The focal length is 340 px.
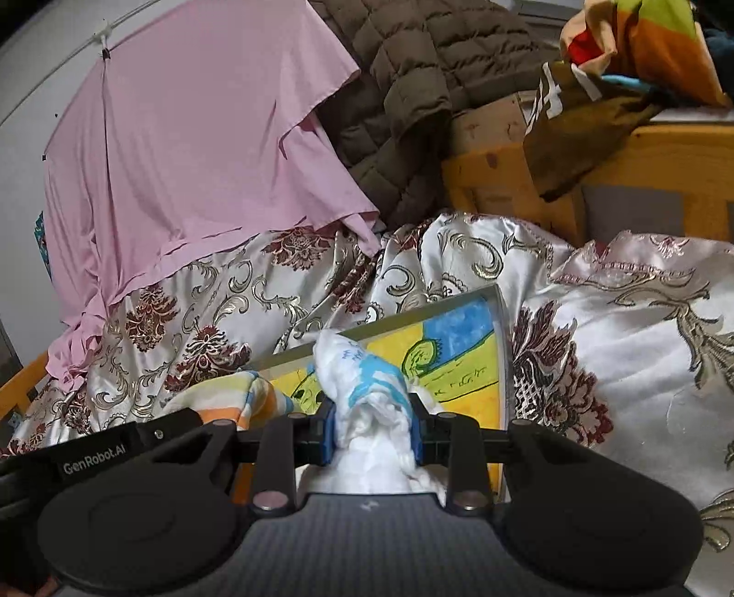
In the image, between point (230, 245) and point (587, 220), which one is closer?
point (587, 220)

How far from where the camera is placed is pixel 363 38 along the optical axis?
479 mm

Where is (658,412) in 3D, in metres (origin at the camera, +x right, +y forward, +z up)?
(0.136, 0.114, -0.044)

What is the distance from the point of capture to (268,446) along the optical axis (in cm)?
7.7

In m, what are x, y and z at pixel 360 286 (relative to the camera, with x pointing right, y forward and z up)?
(-0.018, 0.573, 0.055)

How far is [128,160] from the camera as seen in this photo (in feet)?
2.523

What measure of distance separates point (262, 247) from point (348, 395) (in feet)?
1.807

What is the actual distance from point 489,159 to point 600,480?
0.465 meters

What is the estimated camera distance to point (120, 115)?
72.5 cm

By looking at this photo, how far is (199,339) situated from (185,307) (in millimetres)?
132

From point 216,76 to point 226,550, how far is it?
115.8 centimetres

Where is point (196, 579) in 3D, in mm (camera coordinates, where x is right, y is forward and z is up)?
(-25, 33, -37)

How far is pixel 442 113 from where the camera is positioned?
1.454 ft

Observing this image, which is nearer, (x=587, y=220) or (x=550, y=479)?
(x=550, y=479)

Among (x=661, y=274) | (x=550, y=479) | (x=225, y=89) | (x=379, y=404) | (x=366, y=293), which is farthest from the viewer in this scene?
(x=225, y=89)

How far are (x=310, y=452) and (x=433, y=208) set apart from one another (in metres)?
0.596

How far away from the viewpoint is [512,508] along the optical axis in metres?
0.051

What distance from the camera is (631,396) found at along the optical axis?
0.432 feet

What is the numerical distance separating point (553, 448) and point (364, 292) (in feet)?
1.742

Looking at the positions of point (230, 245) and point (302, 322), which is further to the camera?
point (230, 245)

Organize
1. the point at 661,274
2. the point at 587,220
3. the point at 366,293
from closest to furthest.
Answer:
1. the point at 661,274
2. the point at 587,220
3. the point at 366,293

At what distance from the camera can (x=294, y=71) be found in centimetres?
59.8

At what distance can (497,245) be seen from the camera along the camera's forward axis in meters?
0.350
